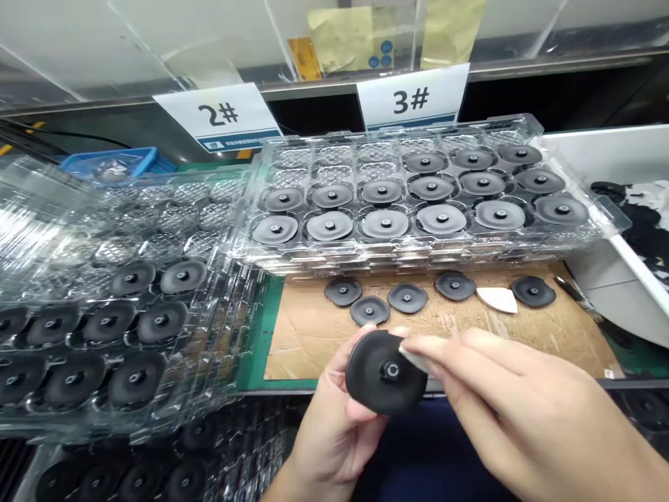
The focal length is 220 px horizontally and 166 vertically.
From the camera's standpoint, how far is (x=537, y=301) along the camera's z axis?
0.29 meters

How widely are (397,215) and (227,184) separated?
0.34 m

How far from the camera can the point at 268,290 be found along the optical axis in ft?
1.40

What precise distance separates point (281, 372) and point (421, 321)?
23.5 centimetres

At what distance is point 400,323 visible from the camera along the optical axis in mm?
336

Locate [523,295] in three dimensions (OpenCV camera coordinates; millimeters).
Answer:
(299, 95, 298)

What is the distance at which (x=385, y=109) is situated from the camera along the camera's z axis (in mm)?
450

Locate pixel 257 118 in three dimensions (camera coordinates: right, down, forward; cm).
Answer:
(-16.4, -38.4, 50.7)

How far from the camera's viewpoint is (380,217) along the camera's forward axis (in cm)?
28.8

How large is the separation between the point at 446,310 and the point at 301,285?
25.9 centimetres

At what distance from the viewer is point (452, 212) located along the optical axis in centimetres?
26.4

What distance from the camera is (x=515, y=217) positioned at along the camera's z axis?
240 mm

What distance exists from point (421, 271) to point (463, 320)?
119 mm

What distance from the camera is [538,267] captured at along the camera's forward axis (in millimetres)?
322

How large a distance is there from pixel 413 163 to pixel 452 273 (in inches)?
9.86

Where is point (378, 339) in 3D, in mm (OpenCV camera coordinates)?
(33, 87, 156)

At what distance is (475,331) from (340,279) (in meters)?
0.28

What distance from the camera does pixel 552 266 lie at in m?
0.32
